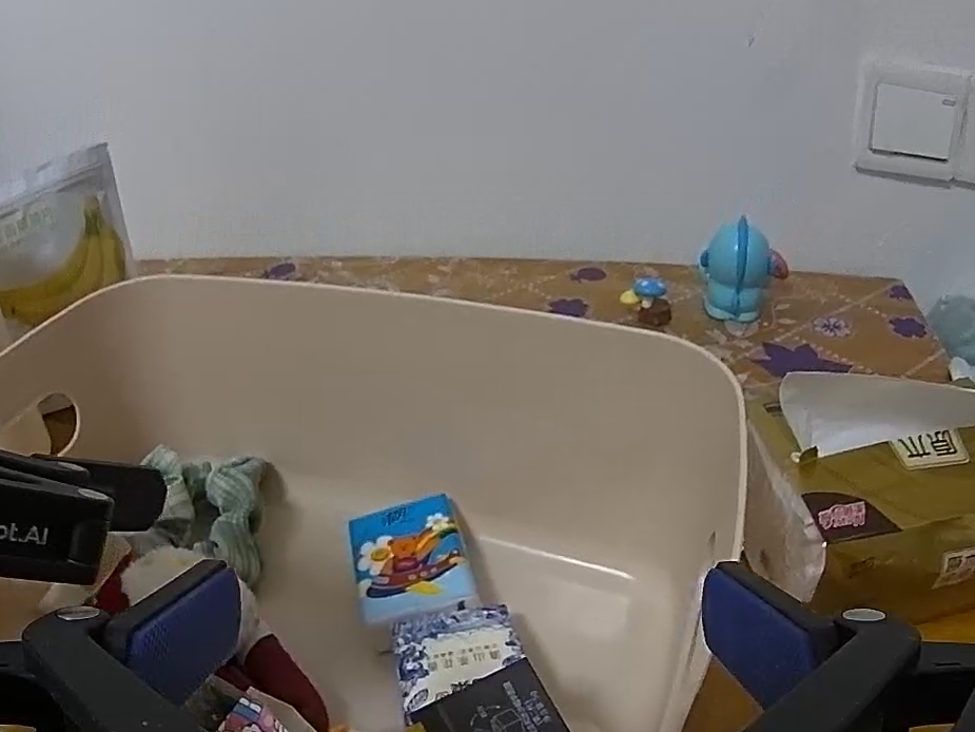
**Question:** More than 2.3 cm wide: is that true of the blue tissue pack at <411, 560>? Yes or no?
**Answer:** yes

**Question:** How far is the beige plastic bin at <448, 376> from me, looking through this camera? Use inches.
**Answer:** 13 in

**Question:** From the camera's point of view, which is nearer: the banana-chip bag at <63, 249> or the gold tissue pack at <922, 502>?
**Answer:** the gold tissue pack

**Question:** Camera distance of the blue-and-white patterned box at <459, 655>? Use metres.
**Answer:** 0.27 m

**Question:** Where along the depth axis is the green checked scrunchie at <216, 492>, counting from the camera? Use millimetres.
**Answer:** 343 mm

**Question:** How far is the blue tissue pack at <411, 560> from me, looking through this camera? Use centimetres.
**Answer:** 31 cm

